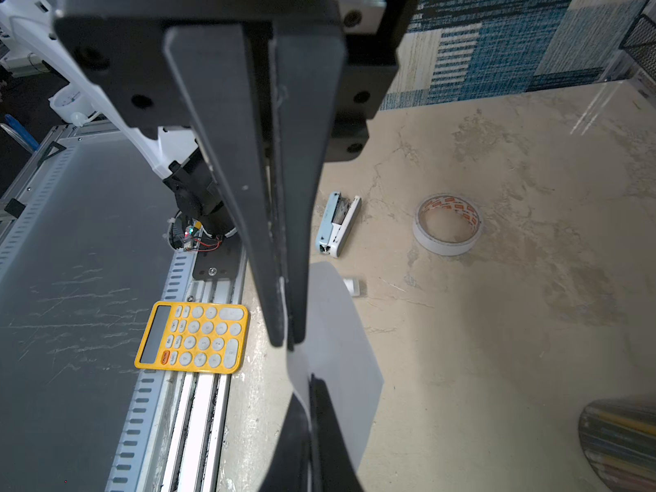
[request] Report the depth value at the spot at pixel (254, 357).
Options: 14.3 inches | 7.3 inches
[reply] 14.3 inches
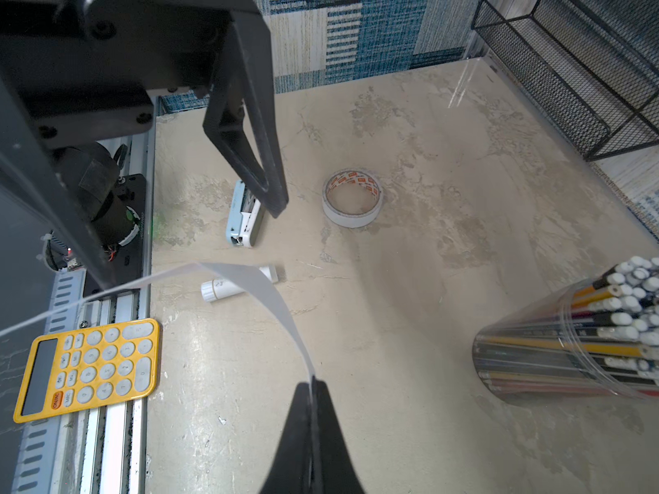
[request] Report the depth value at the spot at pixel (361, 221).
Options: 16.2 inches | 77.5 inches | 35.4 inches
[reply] 16.2 inches
